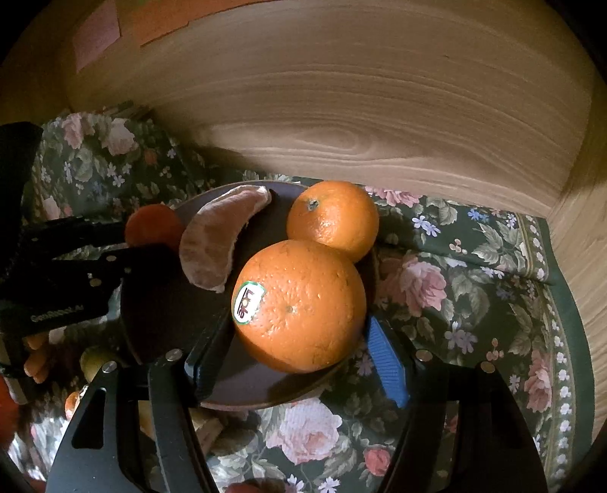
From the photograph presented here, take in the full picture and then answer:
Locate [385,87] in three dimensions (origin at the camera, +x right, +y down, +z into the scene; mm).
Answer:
(76, -141, 155)

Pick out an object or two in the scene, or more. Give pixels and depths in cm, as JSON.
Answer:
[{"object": "segment", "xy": [216, 243], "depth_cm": 16.8}, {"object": "plate", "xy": [288, 398], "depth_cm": 10.3}, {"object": "small orange", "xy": [333, 218], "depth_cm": 13.1}]

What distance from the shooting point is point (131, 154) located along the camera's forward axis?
0.639ft

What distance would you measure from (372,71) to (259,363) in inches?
9.28

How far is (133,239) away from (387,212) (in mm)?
211

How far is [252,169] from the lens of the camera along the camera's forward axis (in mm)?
258

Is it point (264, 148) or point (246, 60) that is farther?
point (264, 148)

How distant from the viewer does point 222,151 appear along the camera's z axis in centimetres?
25.7

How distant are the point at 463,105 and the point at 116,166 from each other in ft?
1.144

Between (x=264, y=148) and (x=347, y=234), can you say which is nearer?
(x=347, y=234)

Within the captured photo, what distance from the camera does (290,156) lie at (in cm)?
24.0

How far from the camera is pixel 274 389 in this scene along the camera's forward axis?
0.359ft

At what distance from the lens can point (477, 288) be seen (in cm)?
14.7

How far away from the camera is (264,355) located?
0.299ft

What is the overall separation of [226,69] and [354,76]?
12.6 centimetres

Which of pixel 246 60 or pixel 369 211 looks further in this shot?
pixel 246 60

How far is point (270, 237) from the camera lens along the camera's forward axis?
18.8cm

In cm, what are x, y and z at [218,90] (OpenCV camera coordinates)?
(-8.3, -17.1, 19.5)
